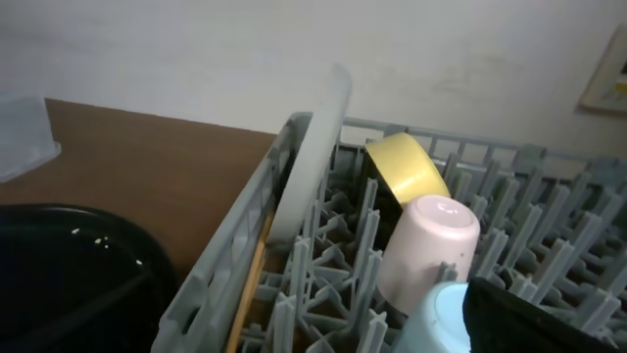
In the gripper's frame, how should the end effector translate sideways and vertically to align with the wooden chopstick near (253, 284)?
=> left 5.0 cm, then down 12.7 cm
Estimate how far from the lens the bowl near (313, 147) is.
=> roughly 24.4 cm
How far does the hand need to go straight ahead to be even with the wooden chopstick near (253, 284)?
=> roughly 13.6 cm
